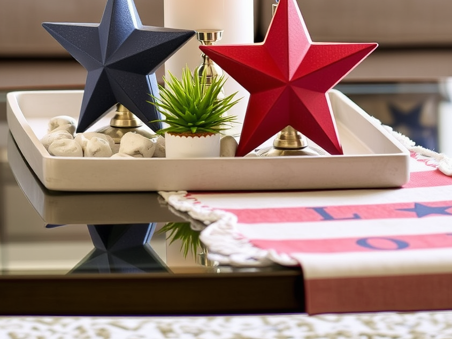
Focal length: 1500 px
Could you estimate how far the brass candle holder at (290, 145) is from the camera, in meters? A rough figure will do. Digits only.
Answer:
1.35
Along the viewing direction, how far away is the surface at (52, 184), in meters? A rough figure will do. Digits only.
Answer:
1.30
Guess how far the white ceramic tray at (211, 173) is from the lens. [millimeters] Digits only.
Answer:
1297
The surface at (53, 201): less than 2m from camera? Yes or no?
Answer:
Yes
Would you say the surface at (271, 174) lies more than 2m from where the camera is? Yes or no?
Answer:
No
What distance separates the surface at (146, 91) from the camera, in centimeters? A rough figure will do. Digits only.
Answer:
139
